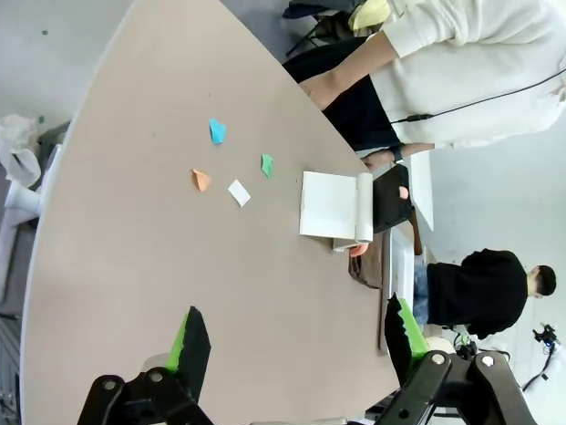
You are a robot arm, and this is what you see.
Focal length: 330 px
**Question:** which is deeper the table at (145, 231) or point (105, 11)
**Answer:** point (105, 11)

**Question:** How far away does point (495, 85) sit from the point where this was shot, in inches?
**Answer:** around 25.3 in

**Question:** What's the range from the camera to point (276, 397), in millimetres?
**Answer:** around 403 mm

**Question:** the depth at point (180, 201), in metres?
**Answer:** around 0.308 m

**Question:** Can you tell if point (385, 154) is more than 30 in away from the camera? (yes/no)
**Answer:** yes

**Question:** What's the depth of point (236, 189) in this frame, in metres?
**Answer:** around 0.379 m

